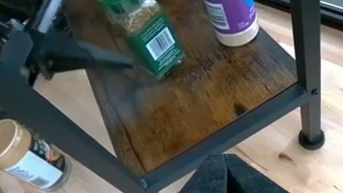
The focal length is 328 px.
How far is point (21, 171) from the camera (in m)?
0.406
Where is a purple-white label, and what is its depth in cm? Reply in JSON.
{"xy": [232, 10], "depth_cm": 31.8}
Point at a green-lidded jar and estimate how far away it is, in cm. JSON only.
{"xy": [142, 23], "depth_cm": 31.4}
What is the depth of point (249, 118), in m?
0.306
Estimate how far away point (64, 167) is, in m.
0.472
